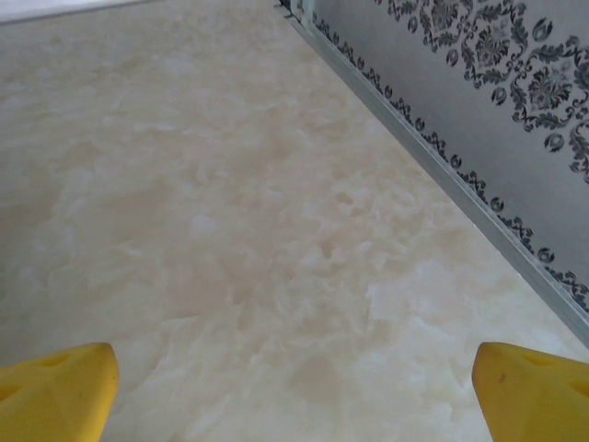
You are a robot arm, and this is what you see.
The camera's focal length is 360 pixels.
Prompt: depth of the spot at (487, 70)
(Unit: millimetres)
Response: 298 millimetres, roughly.

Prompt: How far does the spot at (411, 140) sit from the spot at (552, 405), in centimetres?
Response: ~32.6 centimetres

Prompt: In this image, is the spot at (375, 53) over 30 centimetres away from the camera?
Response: Yes

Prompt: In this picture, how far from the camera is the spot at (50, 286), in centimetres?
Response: 22.7 centimetres or so.

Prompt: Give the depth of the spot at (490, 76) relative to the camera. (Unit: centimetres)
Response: Roughly 29.8 centimetres.

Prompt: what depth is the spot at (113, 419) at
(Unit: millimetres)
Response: I'd estimate 190 millimetres.

